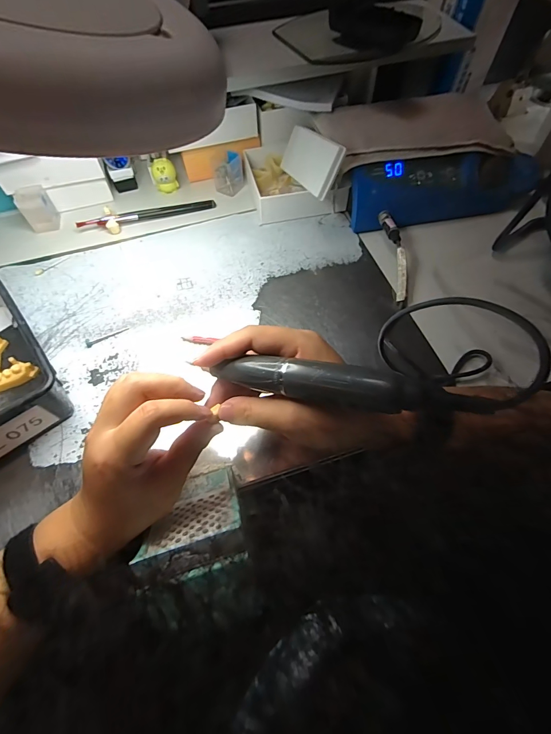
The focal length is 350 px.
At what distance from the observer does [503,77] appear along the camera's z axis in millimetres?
587

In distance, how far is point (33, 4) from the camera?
151 millimetres

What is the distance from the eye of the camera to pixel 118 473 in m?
0.228

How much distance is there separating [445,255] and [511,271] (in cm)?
8.1

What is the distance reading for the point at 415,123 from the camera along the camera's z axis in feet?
1.518

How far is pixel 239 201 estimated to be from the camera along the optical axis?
1.712 feet

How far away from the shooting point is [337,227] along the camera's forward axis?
491 millimetres

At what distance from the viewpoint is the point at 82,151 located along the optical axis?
0.491 feet

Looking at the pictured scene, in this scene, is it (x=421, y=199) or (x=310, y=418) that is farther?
(x=421, y=199)

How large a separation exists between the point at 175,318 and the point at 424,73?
57.9cm

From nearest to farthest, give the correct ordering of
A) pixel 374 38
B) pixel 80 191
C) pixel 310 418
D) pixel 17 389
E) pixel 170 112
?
1. pixel 170 112
2. pixel 310 418
3. pixel 17 389
4. pixel 374 38
5. pixel 80 191

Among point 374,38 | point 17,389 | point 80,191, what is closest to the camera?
point 17,389

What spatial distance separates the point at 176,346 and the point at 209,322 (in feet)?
0.158

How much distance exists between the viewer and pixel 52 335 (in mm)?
407

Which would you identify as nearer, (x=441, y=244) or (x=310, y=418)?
(x=310, y=418)

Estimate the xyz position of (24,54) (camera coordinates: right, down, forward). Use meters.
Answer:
(-0.095, -0.118, 0.132)

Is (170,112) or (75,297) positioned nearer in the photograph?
(170,112)

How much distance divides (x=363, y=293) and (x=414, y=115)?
26.2 cm

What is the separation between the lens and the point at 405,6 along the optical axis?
0.576 meters

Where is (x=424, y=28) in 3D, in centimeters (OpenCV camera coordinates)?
(23.9, -54.4, 56.1)

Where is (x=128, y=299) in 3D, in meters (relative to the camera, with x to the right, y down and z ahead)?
(-0.182, -0.084, 0.433)

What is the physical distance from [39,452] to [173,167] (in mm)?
425

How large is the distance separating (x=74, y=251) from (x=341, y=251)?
369mm
